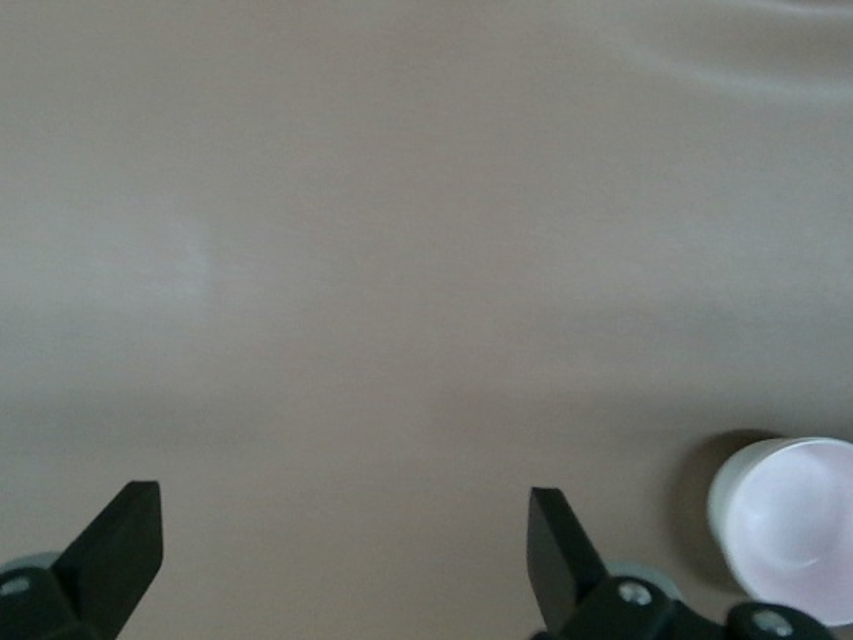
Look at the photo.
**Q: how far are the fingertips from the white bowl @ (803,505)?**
The fingertips are 40.9 cm from the white bowl.

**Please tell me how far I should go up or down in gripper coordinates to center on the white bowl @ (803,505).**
Go 11.2 cm down.

